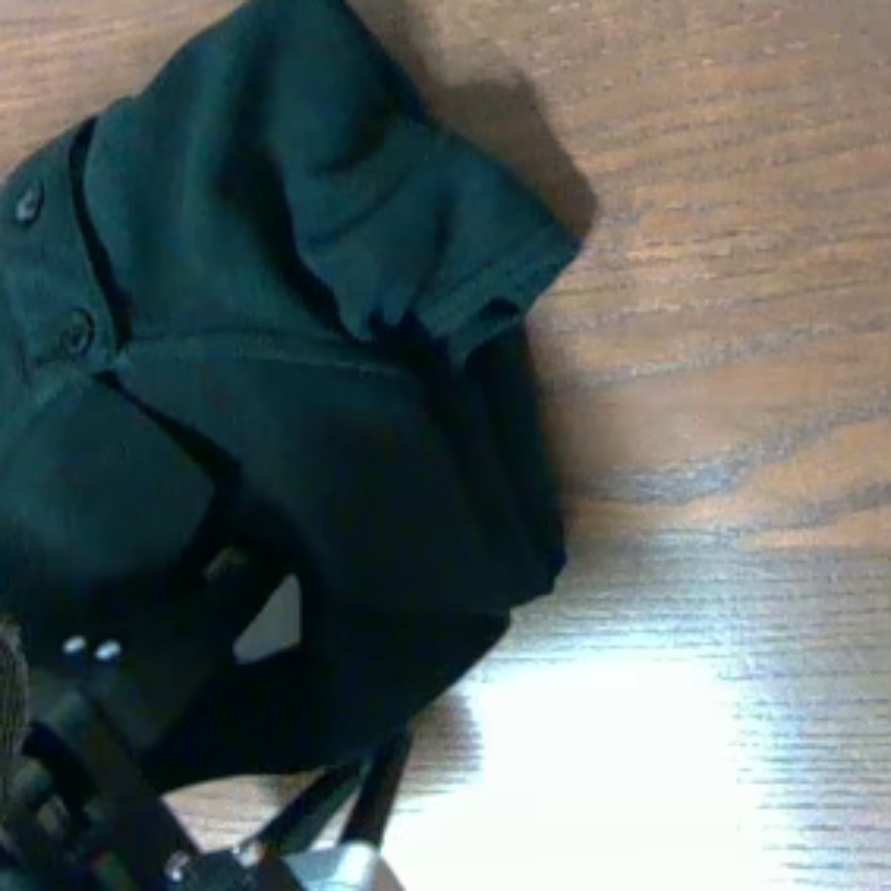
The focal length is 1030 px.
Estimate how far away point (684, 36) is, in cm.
30.4
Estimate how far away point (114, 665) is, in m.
0.239
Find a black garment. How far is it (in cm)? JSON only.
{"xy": [181, 354], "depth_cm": 28.9}
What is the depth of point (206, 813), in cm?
34.3
